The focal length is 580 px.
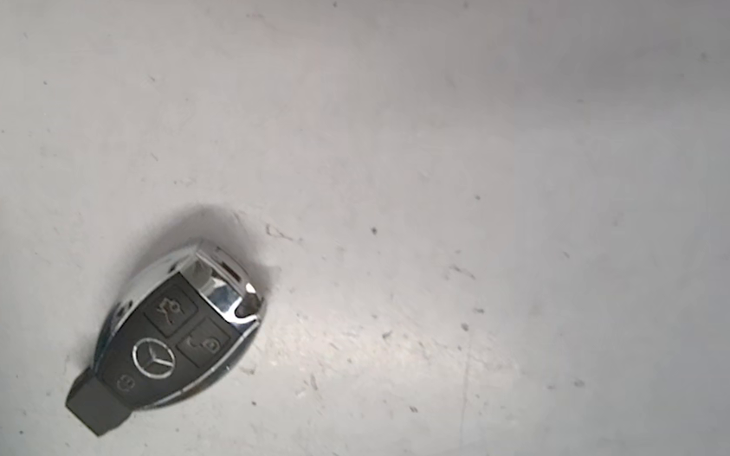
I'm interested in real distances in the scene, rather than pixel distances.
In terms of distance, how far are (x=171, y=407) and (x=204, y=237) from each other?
0.06m

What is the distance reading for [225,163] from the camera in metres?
0.15

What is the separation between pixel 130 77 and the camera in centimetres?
14.4

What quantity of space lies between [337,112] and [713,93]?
0.256 ft

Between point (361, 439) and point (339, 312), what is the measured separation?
4.1cm

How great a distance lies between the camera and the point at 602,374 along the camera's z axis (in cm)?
17.0

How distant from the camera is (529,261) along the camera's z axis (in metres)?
0.16

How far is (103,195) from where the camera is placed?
15.6 cm

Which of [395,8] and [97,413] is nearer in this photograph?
[395,8]

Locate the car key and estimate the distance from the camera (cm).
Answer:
(170, 345), 15.6 cm

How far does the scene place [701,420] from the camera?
0.17 metres

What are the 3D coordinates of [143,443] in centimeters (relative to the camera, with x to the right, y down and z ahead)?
(-7.6, 6.9, 18.9)

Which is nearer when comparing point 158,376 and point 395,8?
point 395,8

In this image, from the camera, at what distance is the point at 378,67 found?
0.466 feet

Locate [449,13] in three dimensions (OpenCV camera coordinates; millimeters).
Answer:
(17, -45, 138)

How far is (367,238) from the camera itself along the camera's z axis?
15.8 cm

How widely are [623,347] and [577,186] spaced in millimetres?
42
